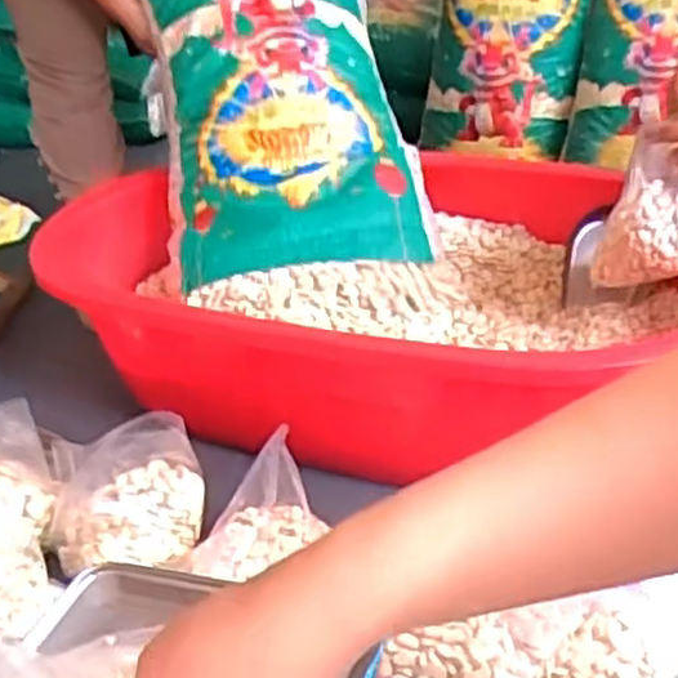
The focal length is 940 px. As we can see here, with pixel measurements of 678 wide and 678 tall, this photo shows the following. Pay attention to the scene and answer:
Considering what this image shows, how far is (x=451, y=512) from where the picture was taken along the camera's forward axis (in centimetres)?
32.7

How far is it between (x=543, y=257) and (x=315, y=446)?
1.544 feet

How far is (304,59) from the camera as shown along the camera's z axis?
4.584ft

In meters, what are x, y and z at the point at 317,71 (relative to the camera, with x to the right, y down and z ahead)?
(-0.030, -0.390, 1.400)

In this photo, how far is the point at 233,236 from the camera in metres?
1.295

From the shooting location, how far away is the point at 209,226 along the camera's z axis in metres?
1.305

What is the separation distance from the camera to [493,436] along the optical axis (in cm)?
97.4

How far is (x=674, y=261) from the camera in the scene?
3.386 ft

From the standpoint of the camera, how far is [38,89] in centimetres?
158.6

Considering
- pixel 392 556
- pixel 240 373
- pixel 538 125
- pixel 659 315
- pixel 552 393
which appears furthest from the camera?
pixel 538 125

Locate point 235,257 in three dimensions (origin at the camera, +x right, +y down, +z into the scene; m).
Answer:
(-0.139, -0.109, 1.275)

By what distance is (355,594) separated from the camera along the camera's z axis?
1.082 ft

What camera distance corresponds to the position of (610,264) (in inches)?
42.72

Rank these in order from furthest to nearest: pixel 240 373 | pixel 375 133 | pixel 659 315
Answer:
pixel 375 133
pixel 659 315
pixel 240 373

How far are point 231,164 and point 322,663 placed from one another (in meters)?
1.088

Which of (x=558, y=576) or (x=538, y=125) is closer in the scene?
(x=558, y=576)

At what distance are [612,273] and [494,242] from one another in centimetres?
31.1

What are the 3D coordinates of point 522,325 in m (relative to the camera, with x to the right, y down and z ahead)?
(0.241, -0.018, 1.223)

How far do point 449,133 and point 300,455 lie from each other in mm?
964

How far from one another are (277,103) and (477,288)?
0.393 meters

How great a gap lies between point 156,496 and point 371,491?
11.85 inches

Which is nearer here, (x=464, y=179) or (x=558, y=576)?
(x=558, y=576)

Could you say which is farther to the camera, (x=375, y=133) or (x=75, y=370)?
(x=75, y=370)
